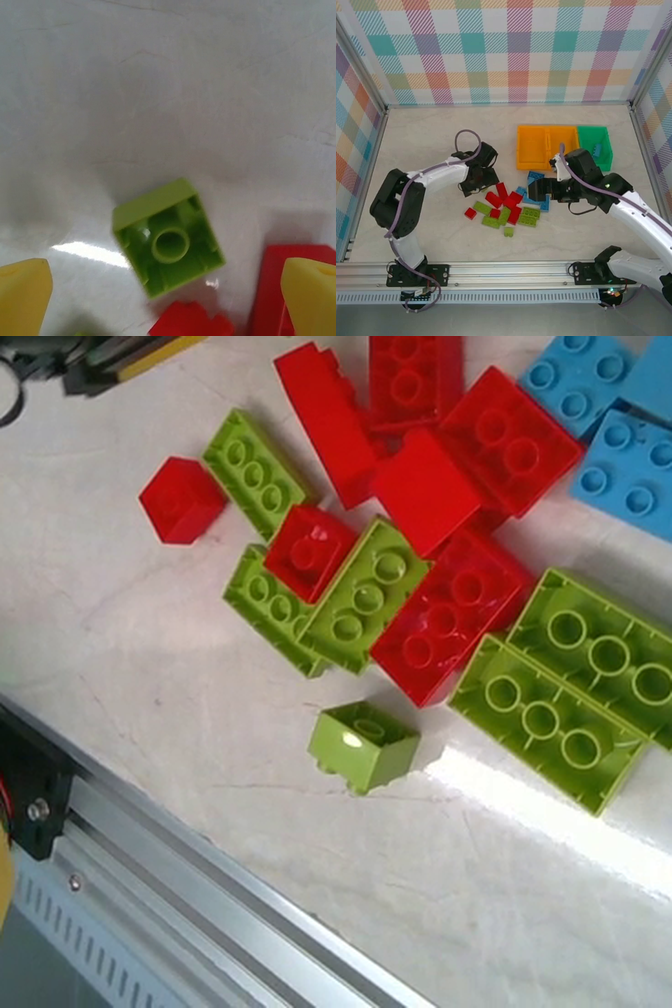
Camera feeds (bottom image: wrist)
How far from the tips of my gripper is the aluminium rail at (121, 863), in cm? 36.3
